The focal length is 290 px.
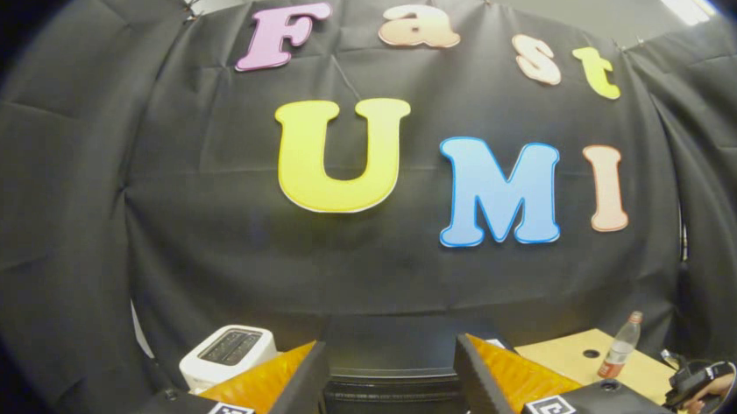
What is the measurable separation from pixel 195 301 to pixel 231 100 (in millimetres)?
680

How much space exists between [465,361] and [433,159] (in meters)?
0.622

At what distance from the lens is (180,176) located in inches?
26.28

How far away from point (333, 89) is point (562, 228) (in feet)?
2.552

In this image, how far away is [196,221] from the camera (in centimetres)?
66.5

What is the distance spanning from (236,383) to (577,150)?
3.110 ft

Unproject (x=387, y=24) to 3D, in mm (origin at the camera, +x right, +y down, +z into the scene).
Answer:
(52, -666, 720)

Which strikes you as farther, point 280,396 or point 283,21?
point 283,21

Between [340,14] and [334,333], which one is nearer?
[334,333]

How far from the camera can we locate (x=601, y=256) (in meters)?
0.637

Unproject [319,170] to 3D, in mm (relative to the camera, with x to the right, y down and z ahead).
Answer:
(-120, -102, 672)

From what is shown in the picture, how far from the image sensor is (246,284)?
2.190 ft

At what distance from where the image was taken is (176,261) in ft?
2.183

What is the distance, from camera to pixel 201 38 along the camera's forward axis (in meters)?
0.708

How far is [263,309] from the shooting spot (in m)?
0.669

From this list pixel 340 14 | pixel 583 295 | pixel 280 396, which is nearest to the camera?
pixel 280 396

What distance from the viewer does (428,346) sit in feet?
1.339

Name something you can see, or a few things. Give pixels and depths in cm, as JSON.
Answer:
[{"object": "white toaster", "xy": [227, 348], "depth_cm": 41.7}, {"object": "black electric oven", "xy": [392, 401], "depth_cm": 40.7}]
